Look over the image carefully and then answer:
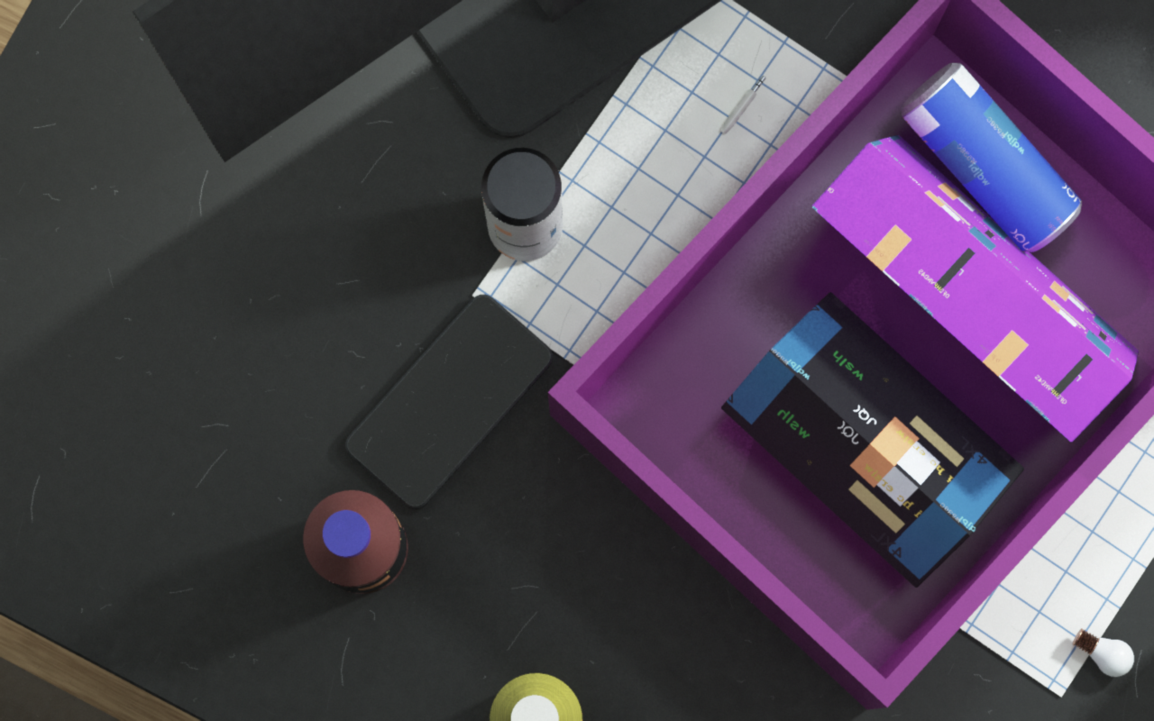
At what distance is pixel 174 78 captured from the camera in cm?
152.5

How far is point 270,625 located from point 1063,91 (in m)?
0.654

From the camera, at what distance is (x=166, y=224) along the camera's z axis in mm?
1845

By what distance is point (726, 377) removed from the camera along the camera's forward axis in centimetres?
182.6

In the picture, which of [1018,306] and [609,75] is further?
[609,75]

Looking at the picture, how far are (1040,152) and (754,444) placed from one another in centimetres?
29.3

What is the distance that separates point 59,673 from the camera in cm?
247.5

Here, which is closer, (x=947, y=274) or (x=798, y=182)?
(x=947, y=274)

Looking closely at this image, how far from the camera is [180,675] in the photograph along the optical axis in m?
1.799

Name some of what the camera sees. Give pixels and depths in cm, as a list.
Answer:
- bulb (1106, 652): 177.6 cm
- plug (741, 106): 184.7 cm

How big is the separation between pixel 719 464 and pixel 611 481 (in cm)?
7.6

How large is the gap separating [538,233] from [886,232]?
235 millimetres

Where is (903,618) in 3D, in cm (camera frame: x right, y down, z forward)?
(22.6, 17.9, 180.1)

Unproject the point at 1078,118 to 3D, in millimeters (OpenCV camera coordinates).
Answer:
(341, -165, 1770)

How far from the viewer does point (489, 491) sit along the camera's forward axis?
5.961 feet

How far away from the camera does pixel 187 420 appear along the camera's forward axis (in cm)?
182.4

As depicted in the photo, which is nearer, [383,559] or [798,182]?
[383,559]

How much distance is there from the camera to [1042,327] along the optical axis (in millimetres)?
1667
